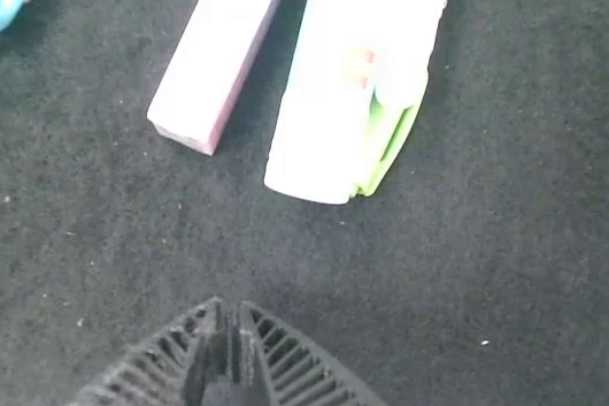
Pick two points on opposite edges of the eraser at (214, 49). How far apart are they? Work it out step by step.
Real size ≈ 2.0 cm
Endpoints: (182, 35), (250, 65)
Size in the image = √((250 − 182)² + (65 − 35)²) = 74 px
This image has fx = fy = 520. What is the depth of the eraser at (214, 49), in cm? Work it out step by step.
Distance = focal length × real size / size in the image = 520 × 2.0 / 74 = 14.1 cm
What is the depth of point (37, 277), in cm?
14.7
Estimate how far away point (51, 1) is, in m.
0.15
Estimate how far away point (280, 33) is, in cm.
14.9
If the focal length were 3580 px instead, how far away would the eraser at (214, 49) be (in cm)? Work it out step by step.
Distance = focal length × real size / size in the image = 3580 × 2.0 / 74 = 96.8 cm
